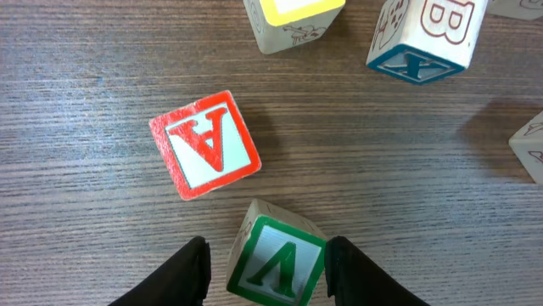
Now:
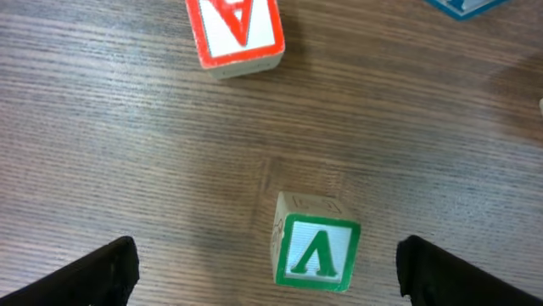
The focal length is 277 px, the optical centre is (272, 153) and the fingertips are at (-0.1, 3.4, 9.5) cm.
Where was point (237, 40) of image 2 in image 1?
[212, 166]
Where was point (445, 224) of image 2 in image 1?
[453, 278]
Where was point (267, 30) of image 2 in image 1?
[241, 151]
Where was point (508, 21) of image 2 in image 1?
[461, 77]
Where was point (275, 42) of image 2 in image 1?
[251, 161]
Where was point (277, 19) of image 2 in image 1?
[249, 140]
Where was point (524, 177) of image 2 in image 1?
[515, 214]
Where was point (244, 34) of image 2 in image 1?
[219, 160]
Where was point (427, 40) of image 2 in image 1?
[393, 107]
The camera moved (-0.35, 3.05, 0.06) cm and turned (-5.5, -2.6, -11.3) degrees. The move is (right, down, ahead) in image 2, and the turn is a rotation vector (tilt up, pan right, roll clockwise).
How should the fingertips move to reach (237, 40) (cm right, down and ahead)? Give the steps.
Same point in image 1: (212, 166)
Lens distortion: small
Corrected for the turn = (212, 166) rotated by (5.5, 2.6, 11.3) degrees = (226, 129)
Disparity in y = 129 − 40 = 89 px
Pixels from centre = 129 − 153 = -24 px
Depth = (focal length × move down − pixels from centre × move ahead) / disparity = (277 × 3.05 − (-24) × 0.06) / 89 = (844.85 − (-1.44)) / 89 = 846.29 / 89 = 9.5 cm
Right of the camera = (x − centre x) × depth / focal length = (237 − 272) × 9.5 / 277 = -1.2 cm
Down from the camera = (y − centre y) × depth / focal length = (40 − 153) × 9.5 / 277 = -3.9 cm
Offset = (right, down, depth) − fingertips = (-1.2, -3.9, 9.5) − (-0.1, 3.4, 9.5) = (-1.1, -7.3, 0.0) cm
Between the fingers? no
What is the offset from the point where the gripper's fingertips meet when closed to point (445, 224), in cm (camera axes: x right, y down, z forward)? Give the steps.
Same point in image 1: (453, 278)
Lens distortion: small
Corrected for the turn = (453, 278) rotated by (5.5, 2.6, 11.3) degrees = (438, 284)
Disparity in y = 284 − 224 = 60 px
Pixels from centre = 284 − 153 = 131 px
Depth = (focal length × move down − pixels from centre × move ahead) / disparity = (277 × 3.05 − 131 × 0.06) / 60 = (844.85 − 7.86) / 60 = 836.99 / 60 = 13.9 cm
Right of the camera = (x − centre x) × depth / focal length = (445 − 272) × 13.9 / 277 = 8.7 cm
Down from the camera = (y − centre y) × depth / focal length = (224 − 153) × 13.9 / 277 = 3.6 cm
Offset = (right, down, depth) − fingertips = (8.7, 3.6, 13.9) − (-0.1, 3.4, 9.5) = (8.8, 0.2, 4.4) cm
Between the fingers? no
